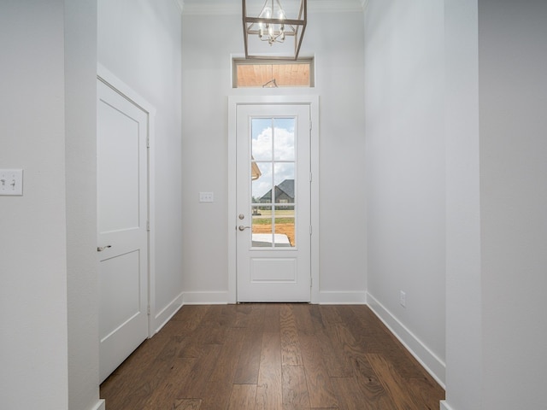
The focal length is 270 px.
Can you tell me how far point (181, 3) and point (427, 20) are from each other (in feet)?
8.20

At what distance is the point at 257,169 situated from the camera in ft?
10.0

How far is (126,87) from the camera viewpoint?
1.91 metres

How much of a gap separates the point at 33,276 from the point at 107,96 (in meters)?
1.13

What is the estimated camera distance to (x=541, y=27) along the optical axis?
3.62 ft

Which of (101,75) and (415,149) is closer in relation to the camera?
(101,75)

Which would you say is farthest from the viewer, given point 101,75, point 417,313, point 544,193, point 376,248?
point 376,248

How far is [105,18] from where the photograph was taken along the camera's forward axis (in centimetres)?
169

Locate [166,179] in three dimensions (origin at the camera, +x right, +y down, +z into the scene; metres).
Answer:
(-1.03, -0.24, 2.62)

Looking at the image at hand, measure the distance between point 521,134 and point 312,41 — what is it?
2526 millimetres

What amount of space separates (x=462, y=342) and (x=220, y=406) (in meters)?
1.25

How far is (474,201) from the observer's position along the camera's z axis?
114 centimetres

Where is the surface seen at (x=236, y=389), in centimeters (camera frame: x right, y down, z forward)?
(-22, 108, 159)

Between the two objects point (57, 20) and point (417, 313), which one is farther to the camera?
point (417, 313)

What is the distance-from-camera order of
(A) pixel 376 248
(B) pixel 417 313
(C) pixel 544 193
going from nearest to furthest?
1. (C) pixel 544 193
2. (B) pixel 417 313
3. (A) pixel 376 248

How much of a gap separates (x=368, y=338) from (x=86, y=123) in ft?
7.86

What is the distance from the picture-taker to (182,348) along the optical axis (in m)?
2.05

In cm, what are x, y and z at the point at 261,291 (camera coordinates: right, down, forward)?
(-13, 96, 303)

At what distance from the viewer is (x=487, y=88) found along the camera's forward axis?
1105 millimetres

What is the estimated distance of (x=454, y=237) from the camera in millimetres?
1277

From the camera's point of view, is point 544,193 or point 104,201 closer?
point 544,193

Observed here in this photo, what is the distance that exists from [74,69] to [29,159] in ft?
1.43

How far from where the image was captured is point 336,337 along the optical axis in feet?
7.25
